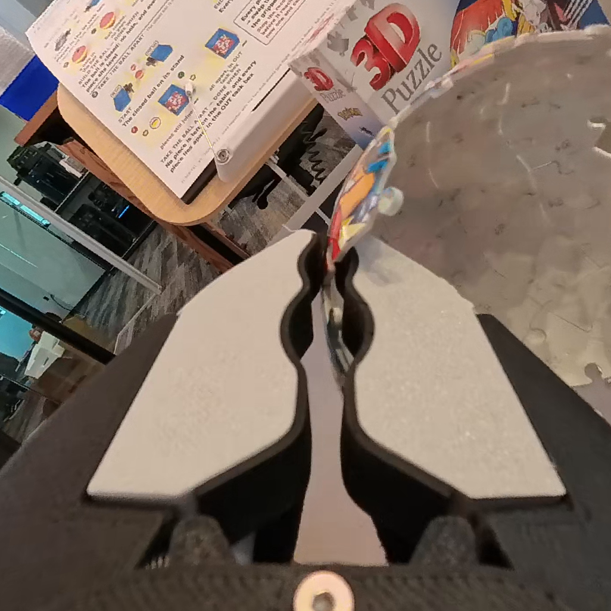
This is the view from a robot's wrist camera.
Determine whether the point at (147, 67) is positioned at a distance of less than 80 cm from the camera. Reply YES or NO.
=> YES
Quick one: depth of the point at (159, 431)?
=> 7.4 cm
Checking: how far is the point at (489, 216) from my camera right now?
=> 15.9 cm
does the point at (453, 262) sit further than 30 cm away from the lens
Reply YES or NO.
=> NO
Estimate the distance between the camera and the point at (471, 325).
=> 9.0 cm
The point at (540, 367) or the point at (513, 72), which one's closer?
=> The point at (540, 367)
